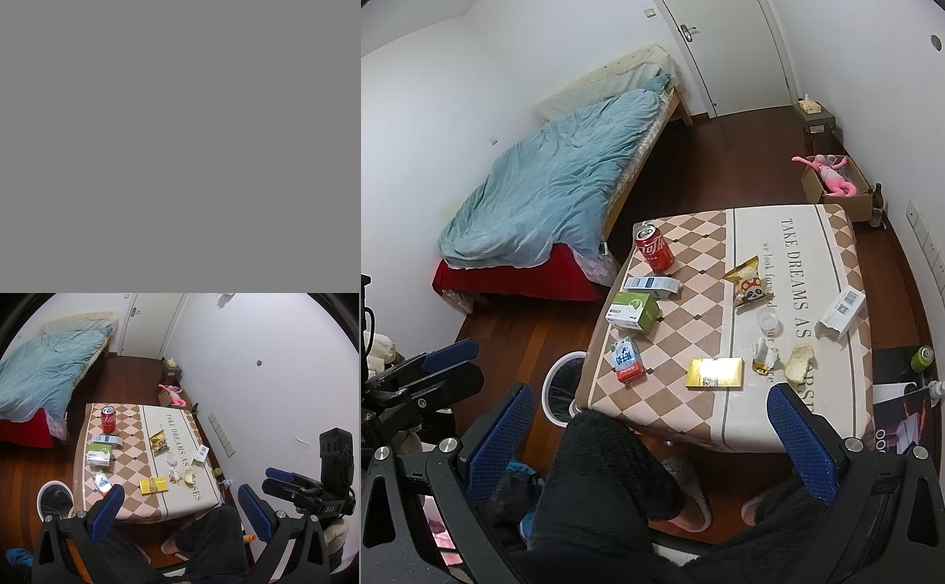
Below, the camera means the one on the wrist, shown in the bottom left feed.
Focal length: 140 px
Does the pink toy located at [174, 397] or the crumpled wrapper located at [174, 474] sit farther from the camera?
the pink toy

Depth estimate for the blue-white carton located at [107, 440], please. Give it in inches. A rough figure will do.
18 inches

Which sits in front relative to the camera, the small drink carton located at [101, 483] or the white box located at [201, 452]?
the small drink carton

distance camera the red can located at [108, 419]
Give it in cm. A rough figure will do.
47 centimeters

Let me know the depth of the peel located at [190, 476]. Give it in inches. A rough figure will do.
24 inches

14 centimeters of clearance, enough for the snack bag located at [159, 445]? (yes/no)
yes

